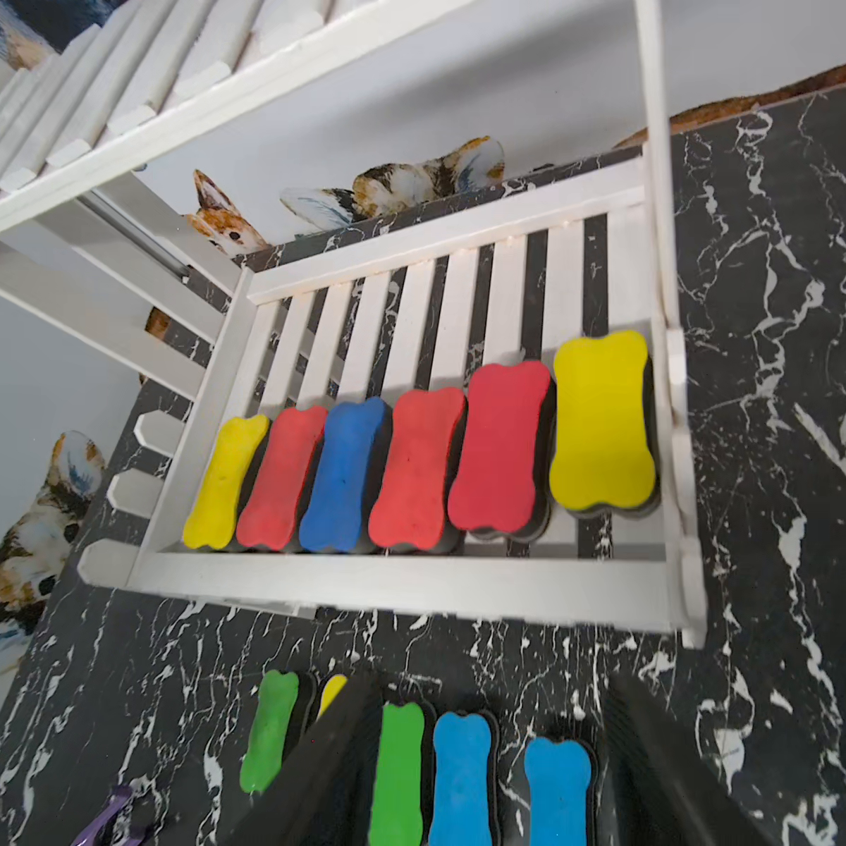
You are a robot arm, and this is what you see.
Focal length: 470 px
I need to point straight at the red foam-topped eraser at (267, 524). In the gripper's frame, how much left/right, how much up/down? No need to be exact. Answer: left 11 centimetres; down 5 centimetres
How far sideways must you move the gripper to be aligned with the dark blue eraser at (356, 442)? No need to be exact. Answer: left 7 centimetres
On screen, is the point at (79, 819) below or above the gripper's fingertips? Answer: below
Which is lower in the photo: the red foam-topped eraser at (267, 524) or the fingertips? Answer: the fingertips
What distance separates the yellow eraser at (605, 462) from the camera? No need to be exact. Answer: 18 centimetres
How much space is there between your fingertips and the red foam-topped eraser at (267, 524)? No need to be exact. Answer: 18 centimetres
